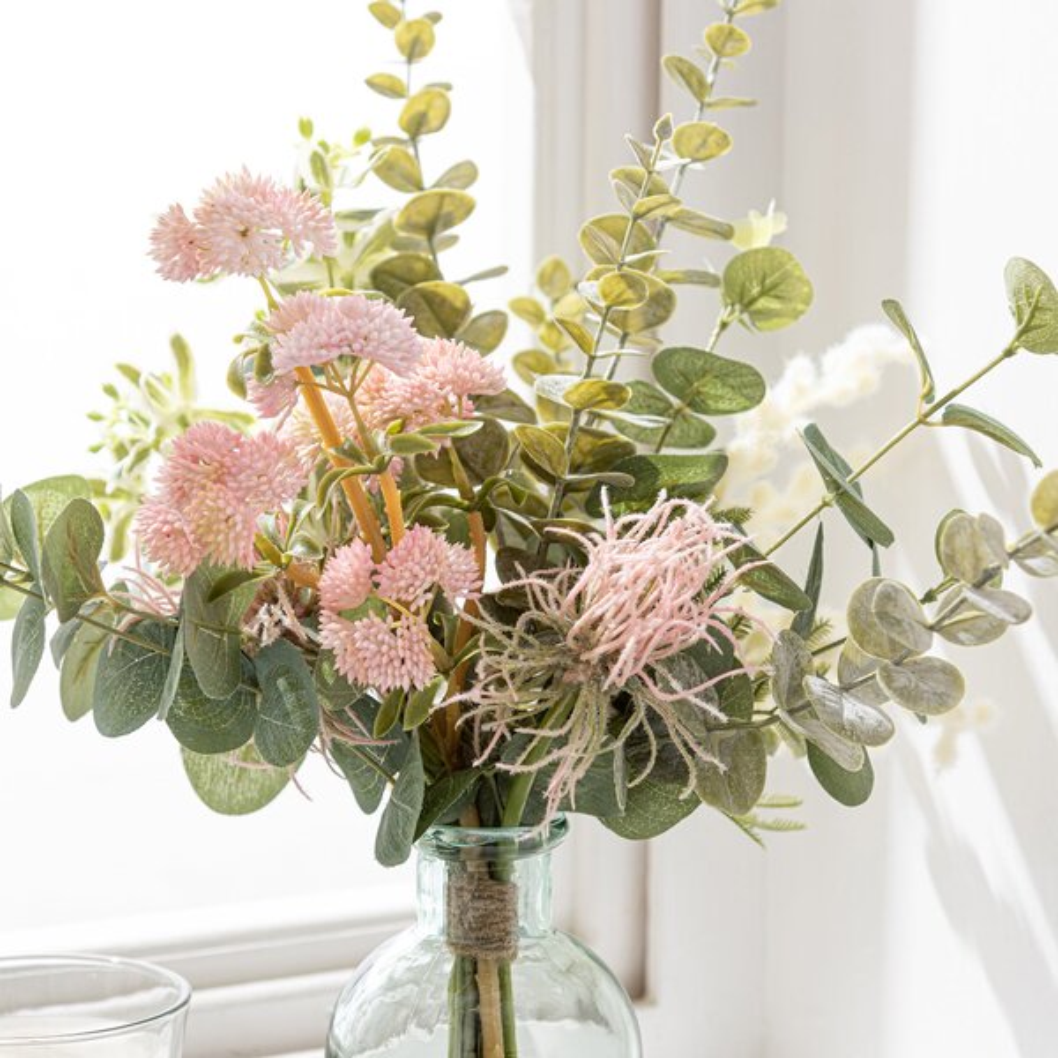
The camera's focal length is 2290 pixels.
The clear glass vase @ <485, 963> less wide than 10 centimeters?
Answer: yes
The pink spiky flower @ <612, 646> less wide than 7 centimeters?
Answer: no
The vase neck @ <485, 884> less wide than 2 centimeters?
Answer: no
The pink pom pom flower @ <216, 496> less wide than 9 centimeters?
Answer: yes
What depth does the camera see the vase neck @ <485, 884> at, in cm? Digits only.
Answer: 78.3
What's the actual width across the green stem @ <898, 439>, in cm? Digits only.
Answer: 0.3
